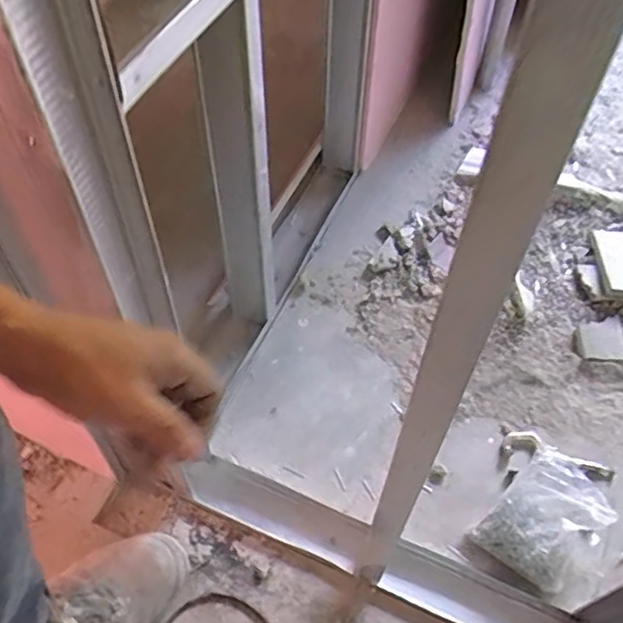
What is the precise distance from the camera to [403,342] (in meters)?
1.082

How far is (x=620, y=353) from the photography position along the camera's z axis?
3.492 feet

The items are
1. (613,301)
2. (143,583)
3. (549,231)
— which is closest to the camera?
(143,583)

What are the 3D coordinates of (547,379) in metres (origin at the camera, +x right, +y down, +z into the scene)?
(0.385, 0.112, 1.043)

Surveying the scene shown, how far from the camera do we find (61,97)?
17.68 inches

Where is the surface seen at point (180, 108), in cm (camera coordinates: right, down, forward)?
(-17.3, -26.7, 85.1)

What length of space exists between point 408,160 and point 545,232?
12.80 inches

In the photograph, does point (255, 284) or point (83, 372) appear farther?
point (255, 284)

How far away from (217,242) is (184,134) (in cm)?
17.4

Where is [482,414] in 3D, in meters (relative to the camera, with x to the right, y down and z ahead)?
(0.271, 0.163, 1.008)

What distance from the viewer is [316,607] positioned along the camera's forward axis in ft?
2.751

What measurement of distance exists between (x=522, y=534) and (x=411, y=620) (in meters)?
0.192

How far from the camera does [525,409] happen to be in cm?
101.5

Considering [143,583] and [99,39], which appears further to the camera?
[143,583]

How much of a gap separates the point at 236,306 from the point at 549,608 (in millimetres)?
679

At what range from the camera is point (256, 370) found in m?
1.058

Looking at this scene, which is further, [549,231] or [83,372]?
[549,231]

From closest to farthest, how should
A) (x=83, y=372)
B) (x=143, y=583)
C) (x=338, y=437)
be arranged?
1. (x=83, y=372)
2. (x=143, y=583)
3. (x=338, y=437)

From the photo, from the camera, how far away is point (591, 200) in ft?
4.120

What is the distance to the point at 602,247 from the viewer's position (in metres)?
1.181

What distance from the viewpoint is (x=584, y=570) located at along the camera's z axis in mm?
882

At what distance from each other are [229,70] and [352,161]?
1.918 ft

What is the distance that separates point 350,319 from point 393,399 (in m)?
0.170
